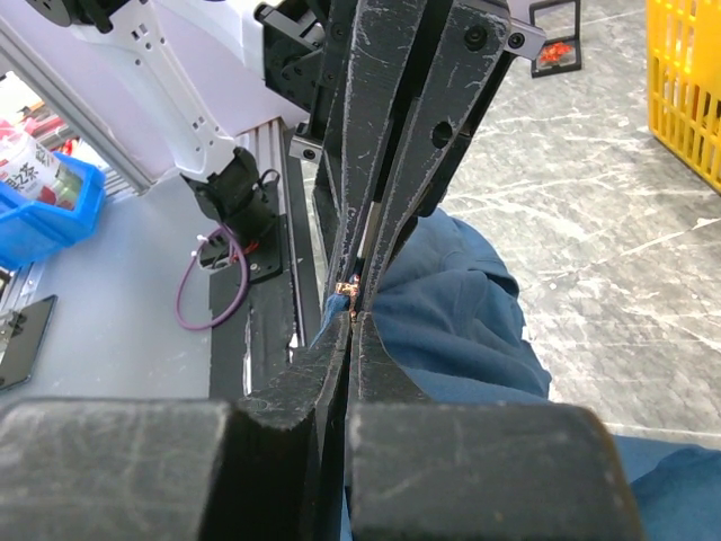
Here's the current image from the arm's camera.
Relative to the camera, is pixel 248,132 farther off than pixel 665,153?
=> yes
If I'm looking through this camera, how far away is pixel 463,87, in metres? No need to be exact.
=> 0.15 m
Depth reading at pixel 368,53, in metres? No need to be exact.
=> 0.15 m
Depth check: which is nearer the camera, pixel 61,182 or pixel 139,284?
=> pixel 139,284
